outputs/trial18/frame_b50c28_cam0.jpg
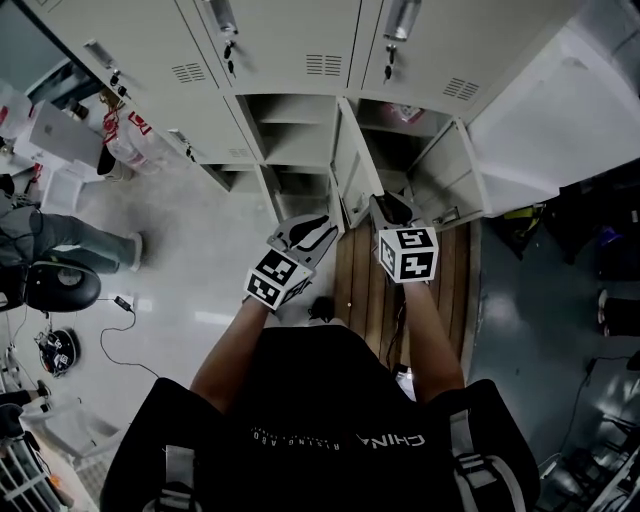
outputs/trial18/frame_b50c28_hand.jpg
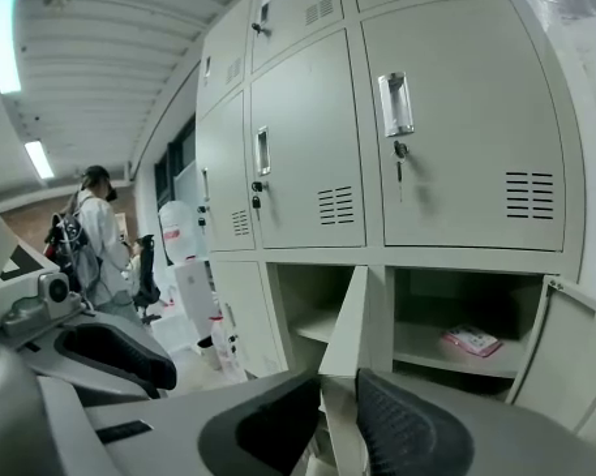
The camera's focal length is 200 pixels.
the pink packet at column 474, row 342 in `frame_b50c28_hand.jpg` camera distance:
29.8 cm
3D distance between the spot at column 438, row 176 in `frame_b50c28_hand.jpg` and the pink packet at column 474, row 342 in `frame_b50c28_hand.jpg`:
38.6 cm
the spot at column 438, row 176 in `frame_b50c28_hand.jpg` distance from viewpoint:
24.0 cm
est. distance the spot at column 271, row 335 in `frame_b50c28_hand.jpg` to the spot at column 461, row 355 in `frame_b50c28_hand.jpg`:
51.0 cm
